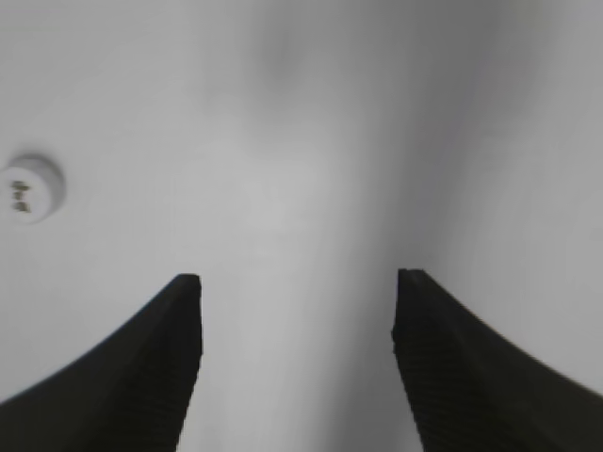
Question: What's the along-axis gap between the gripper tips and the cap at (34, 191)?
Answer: 10.9 cm

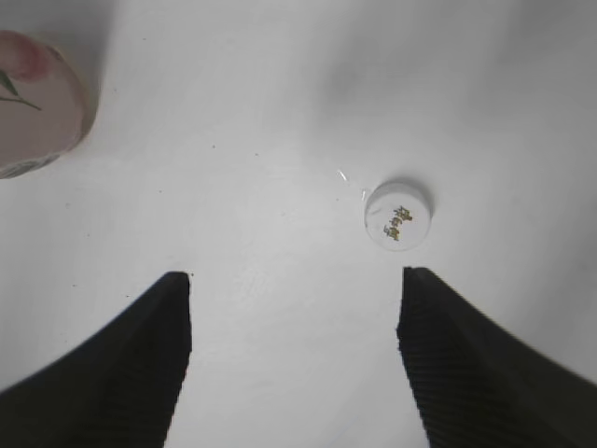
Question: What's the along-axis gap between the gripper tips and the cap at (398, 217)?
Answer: 8.1 cm

